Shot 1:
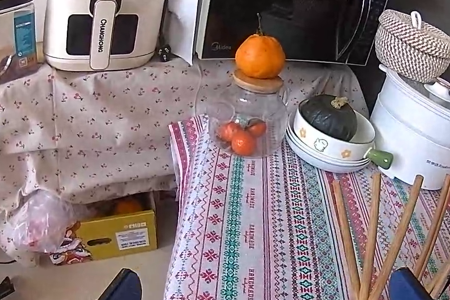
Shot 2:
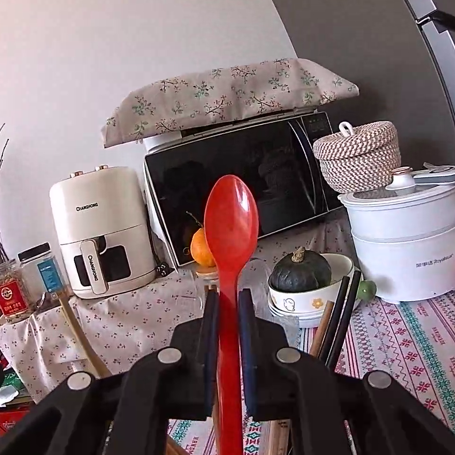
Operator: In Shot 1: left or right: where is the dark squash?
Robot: right
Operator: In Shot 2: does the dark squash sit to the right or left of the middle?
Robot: right
